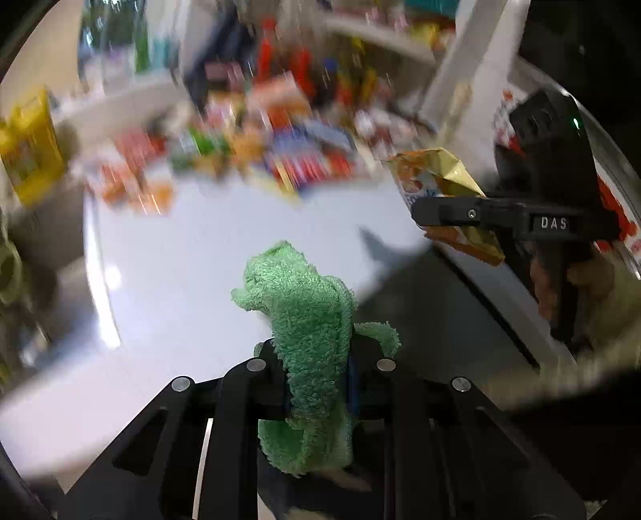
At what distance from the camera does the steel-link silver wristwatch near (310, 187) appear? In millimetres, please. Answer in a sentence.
The camera can't see the steel-link silver wristwatch from here.
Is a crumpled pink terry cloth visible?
No.
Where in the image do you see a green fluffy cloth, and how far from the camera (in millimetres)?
(308, 332), 86 millimeters
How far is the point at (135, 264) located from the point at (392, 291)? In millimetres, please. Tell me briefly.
Best guess: 319 millimeters.
